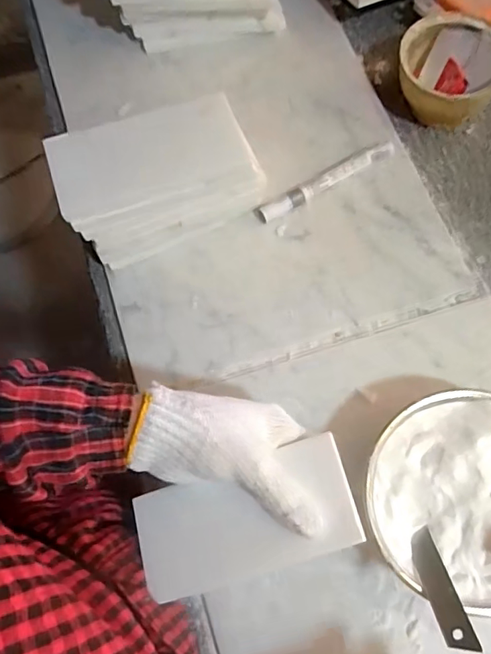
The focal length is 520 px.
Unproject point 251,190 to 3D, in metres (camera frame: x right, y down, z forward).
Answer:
(0.007, -0.113, 0.467)

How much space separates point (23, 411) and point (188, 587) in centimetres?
15.6

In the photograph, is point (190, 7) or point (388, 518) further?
point (190, 7)

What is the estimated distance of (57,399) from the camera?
30.1cm

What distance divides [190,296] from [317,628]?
0.939ft

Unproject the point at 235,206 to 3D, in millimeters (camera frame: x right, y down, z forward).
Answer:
(-7, -101, 477)

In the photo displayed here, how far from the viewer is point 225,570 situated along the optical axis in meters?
0.329

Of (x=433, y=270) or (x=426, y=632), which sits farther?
(x=433, y=270)

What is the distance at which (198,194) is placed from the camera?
432 millimetres

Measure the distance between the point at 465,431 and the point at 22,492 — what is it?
0.286 meters

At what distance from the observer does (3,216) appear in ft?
5.092

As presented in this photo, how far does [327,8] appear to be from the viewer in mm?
603

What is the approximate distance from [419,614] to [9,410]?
0.300 meters

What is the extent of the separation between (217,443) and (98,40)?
0.499 m

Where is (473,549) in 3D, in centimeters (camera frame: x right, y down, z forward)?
(15.3, 14.9, 31.7)

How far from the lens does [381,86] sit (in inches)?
22.37

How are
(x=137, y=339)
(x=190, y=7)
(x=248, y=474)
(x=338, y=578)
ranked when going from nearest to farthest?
(x=248, y=474)
(x=338, y=578)
(x=137, y=339)
(x=190, y=7)

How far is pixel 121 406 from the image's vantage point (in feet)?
1.014

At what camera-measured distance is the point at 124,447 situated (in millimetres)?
311

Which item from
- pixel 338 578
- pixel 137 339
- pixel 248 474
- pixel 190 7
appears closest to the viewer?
pixel 248 474

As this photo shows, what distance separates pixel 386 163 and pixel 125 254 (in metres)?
0.253

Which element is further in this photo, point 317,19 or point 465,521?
point 317,19

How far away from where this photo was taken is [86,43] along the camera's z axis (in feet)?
2.026
